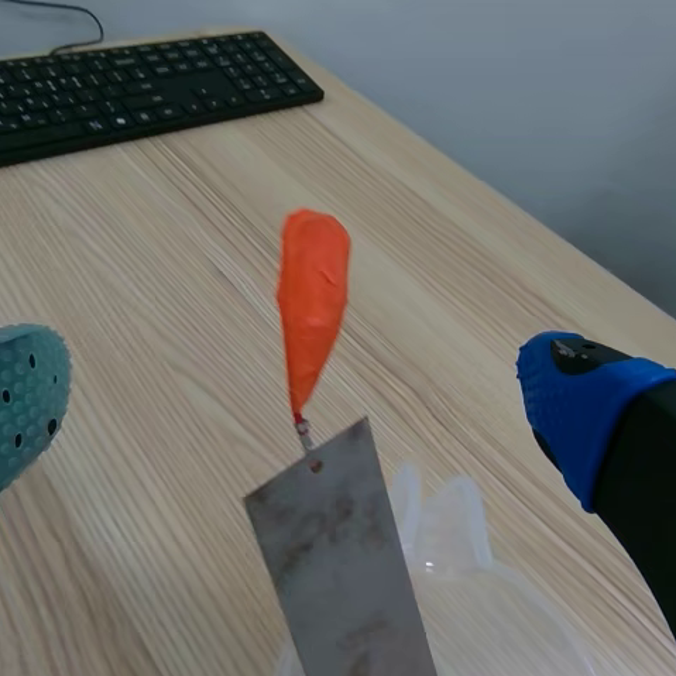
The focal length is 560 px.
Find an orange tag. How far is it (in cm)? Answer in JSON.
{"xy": [311, 305], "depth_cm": 13.7}
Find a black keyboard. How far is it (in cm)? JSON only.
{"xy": [82, 91], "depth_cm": 43.3}
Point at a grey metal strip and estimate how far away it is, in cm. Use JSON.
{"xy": [340, 566], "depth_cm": 15.4}
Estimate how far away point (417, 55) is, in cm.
62.4
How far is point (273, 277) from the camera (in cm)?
35.9
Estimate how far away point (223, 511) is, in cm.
25.4
